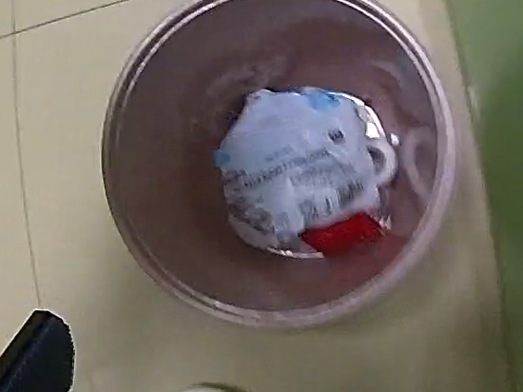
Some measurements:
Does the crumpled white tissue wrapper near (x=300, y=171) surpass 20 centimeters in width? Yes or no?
no
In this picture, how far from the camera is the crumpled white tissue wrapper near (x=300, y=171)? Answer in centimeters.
roughly 45.7 centimeters
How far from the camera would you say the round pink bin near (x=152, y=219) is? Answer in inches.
roughly 14.6 inches
